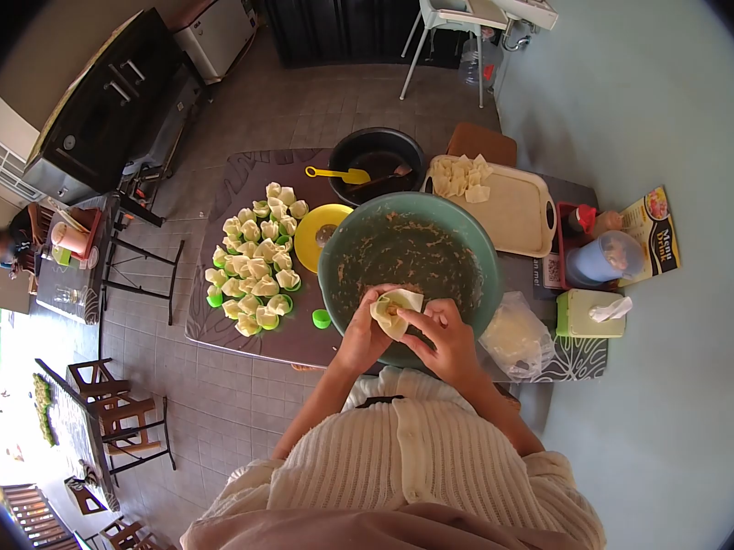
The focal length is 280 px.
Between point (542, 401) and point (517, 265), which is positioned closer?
point (517, 265)

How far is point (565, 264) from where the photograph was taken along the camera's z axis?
61.4 centimetres

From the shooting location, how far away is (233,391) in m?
1.36

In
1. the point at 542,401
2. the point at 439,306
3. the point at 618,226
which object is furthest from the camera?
the point at 542,401

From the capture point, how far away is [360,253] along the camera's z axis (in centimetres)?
65.6

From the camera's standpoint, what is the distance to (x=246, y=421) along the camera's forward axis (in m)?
1.31

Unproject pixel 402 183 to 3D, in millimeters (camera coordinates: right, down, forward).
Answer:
(93, -246, 729)

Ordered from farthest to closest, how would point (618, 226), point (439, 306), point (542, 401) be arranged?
point (542, 401) > point (618, 226) > point (439, 306)

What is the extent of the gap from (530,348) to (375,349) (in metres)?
0.32

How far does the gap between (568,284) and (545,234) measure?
152 mm

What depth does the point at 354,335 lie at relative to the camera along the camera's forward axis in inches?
14.29

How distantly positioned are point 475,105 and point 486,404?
2.03 meters

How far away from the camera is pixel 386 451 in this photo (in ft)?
0.75

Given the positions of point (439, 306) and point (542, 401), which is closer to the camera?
point (439, 306)

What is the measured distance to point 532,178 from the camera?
2.234 feet

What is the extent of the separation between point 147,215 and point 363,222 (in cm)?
190.0

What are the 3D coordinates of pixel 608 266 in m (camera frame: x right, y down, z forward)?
(0.534, -0.025, 0.457)

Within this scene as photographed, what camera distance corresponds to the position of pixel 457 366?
0.31 metres

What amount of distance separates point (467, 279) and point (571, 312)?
283 millimetres

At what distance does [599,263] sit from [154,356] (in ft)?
7.32

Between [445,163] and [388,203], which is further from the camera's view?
[445,163]

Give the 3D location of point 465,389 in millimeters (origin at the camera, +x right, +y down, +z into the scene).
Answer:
(123, 143, 319)

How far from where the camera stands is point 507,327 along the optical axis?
22.50 inches
